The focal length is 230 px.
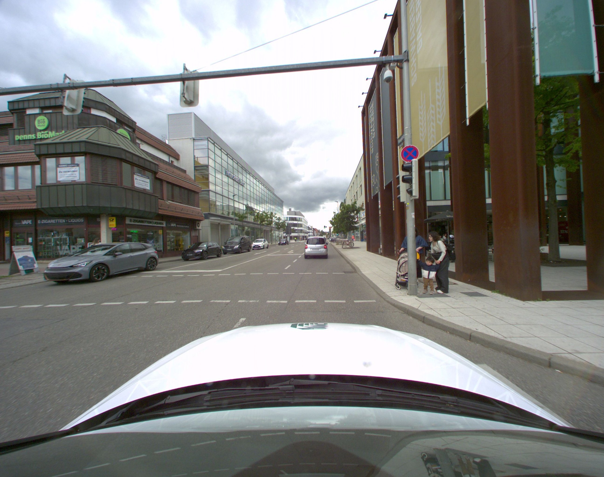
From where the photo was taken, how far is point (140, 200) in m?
16.2

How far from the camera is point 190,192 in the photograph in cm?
2547

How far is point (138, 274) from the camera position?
10272mm

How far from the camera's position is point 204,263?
47.8ft

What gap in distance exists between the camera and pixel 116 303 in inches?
224

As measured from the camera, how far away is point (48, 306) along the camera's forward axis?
5613 millimetres

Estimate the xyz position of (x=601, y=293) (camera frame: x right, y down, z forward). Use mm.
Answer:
(6286, 1188, 4807)

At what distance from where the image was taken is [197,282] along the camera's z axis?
802 centimetres

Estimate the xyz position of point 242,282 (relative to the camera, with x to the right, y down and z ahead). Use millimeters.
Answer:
(-2153, 1517, 7626)

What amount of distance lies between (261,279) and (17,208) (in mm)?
17782

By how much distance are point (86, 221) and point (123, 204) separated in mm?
2782

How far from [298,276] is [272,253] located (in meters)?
12.5

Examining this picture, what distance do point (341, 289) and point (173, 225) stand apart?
2029cm

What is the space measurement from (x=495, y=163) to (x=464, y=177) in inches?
58.5

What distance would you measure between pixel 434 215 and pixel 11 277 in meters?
22.4

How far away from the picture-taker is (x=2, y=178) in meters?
15.3

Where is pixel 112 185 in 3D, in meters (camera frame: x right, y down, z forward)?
(-12.30, -3.22, 14.37)

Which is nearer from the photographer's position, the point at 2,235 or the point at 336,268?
the point at 336,268

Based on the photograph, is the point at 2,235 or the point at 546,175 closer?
the point at 546,175

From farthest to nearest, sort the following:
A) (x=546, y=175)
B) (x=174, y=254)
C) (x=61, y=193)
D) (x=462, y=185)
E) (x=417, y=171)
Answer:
(x=174, y=254) → (x=61, y=193) → (x=546, y=175) → (x=462, y=185) → (x=417, y=171)

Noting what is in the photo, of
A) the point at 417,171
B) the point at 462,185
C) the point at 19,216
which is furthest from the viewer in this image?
the point at 19,216

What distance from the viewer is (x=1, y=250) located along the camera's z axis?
15.3 metres

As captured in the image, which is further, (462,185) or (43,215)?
(43,215)
